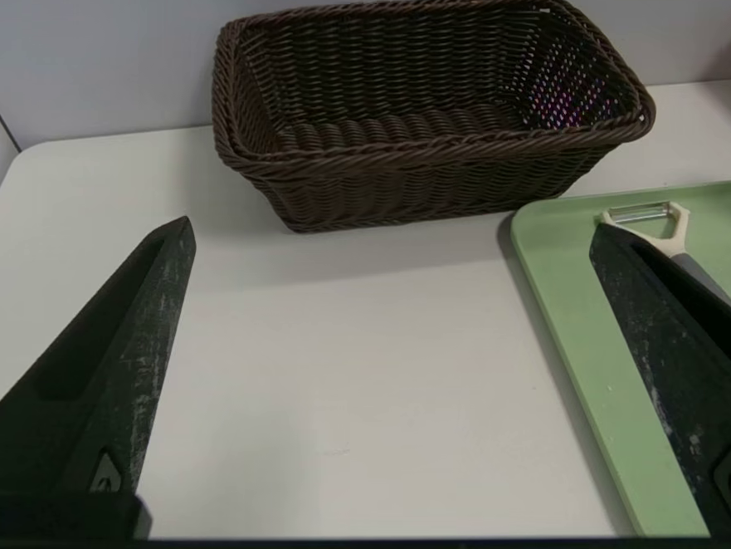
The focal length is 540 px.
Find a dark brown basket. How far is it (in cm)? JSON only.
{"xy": [418, 110], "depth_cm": 51.3}
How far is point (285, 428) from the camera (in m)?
0.319
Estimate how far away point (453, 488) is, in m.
0.292
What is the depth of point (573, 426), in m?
0.314
